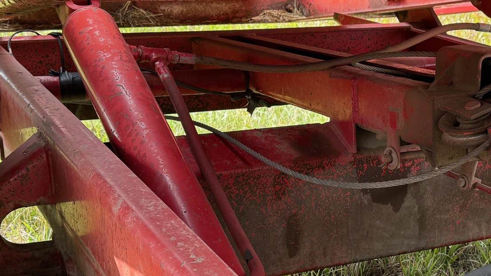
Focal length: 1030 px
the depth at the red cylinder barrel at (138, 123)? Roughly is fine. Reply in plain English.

The red cylinder barrel at (138, 123) sits about 1.6 m away.

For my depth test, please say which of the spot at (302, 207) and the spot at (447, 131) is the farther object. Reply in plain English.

The spot at (302, 207).

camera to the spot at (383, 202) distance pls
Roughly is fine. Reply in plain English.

Looks like 2.1 m.

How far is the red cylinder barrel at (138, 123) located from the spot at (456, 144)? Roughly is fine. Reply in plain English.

Somewhere around 0.5 m.

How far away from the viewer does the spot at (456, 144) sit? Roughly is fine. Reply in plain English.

The depth is 1.7 m.

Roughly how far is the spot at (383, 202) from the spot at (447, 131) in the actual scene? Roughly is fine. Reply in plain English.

It comes to 0.4 m.

